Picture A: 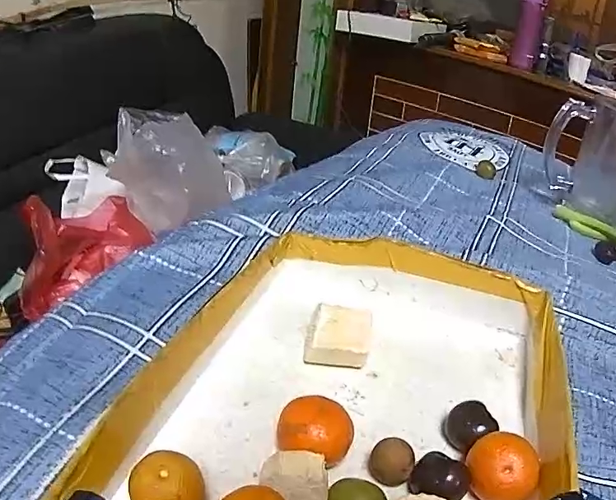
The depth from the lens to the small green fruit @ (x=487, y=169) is 590 mm.
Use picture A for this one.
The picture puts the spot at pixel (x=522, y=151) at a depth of 683 mm.
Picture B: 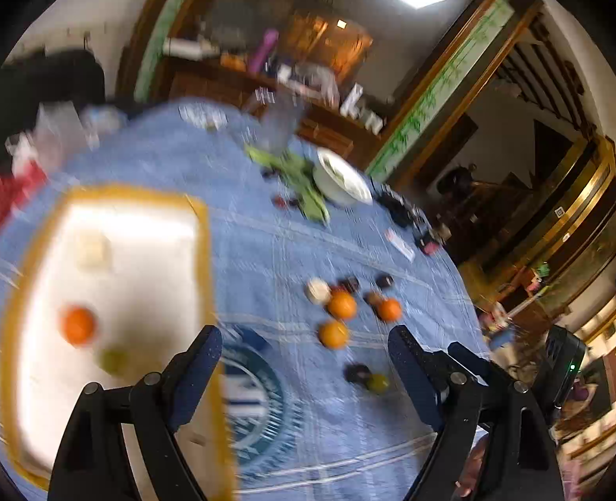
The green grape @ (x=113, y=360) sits 134 mm from the camera.
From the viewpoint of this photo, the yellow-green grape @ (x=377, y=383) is 237 mm away.
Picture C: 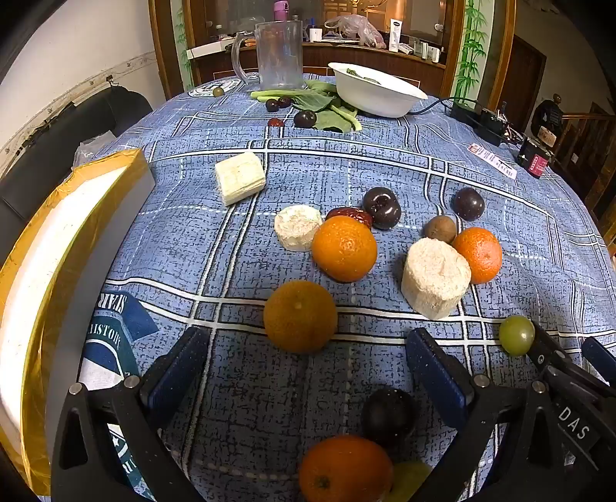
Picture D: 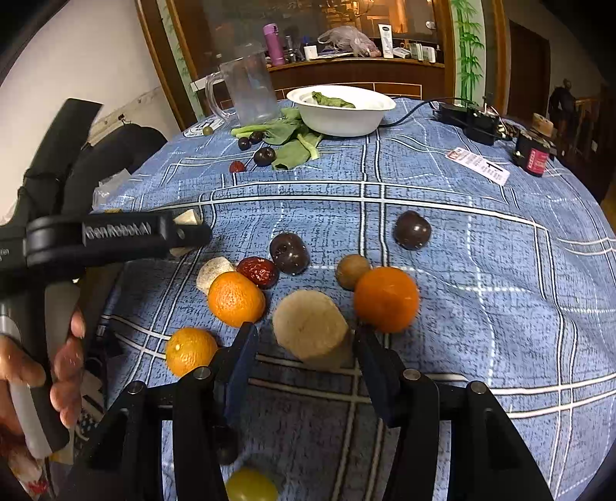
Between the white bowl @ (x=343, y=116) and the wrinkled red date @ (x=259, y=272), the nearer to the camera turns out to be the wrinkled red date.
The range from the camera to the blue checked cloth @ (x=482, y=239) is 145 mm.
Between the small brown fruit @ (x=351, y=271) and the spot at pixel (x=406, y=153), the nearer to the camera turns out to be the small brown fruit @ (x=351, y=271).
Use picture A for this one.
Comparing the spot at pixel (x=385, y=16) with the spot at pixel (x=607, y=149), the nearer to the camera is the spot at pixel (x=607, y=149).
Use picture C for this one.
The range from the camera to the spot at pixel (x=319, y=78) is 421 mm.
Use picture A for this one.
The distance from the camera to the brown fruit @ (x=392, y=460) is 211 mm.
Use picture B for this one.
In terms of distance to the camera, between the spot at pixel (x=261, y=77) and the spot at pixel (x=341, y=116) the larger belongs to the spot at pixel (x=341, y=116).
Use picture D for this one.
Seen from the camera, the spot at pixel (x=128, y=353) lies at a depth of 140 mm.
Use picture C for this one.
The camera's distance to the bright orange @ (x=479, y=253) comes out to 112 mm.
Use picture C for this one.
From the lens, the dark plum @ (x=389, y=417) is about 77 mm away.
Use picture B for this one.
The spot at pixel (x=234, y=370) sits 191 mm from the camera.
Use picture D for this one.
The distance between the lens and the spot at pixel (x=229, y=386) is 68 mm.
